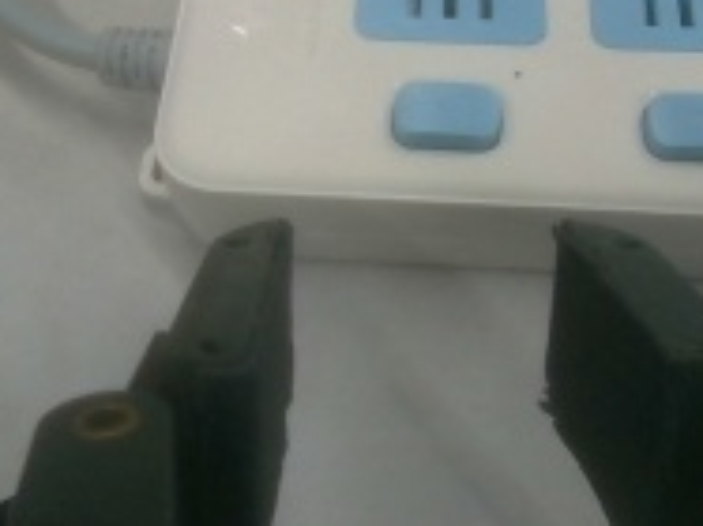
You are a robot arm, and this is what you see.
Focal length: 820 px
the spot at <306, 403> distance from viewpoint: 15.0 cm.
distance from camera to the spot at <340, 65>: 14.2 cm.
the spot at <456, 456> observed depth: 14.6 cm.
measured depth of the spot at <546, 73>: 14.0 cm.
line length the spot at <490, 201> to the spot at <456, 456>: 4.7 cm.
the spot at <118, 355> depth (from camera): 15.4 cm.
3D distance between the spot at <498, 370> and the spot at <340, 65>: 6.2 cm.
